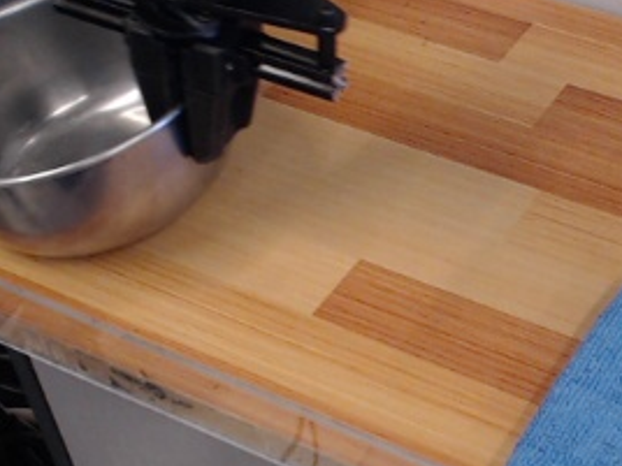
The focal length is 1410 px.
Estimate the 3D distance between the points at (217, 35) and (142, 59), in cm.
2.8
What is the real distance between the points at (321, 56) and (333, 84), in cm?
1.1
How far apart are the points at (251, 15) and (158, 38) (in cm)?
3.6
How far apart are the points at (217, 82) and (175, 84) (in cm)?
2.6
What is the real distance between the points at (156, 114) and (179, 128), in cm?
1.3
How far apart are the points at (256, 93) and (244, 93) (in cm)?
0.5
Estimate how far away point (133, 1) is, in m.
0.453
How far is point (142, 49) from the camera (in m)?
0.452
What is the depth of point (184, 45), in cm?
45.8
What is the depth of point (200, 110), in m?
0.461
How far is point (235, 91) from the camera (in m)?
0.455
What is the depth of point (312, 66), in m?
0.446
